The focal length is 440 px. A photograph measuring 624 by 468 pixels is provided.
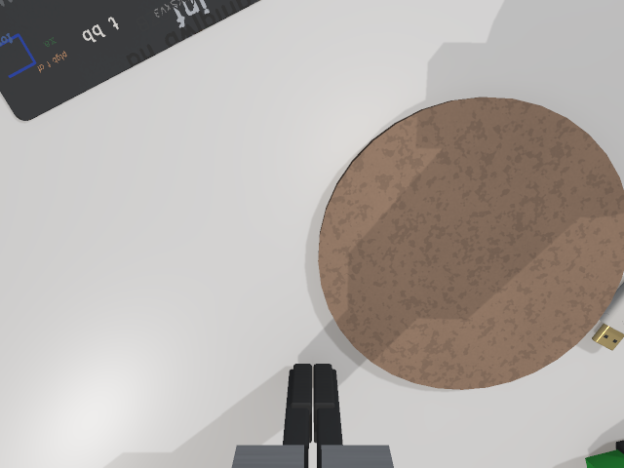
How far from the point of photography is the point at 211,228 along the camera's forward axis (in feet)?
0.471

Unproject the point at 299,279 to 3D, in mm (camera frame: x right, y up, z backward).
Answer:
(-4, -15, -148)

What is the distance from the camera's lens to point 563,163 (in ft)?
0.431

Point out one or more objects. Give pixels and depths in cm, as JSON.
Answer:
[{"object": "coaster", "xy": [473, 243], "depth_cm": 13.9}]

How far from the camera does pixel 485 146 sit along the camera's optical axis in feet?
0.428

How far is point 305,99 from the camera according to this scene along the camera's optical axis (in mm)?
132

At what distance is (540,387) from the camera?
0.518 ft

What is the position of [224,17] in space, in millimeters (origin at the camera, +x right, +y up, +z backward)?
(-25, 61, -125)

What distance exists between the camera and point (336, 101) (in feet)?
0.432

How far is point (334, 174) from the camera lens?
13.8 centimetres

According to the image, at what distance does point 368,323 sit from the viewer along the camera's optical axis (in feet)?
0.484

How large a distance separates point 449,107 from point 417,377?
0.294 ft
